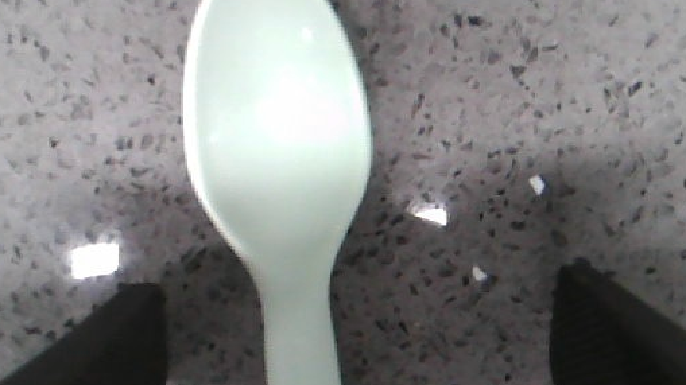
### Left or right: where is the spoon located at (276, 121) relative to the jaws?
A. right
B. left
B. left

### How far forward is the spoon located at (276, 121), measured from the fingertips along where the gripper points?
0.7 cm

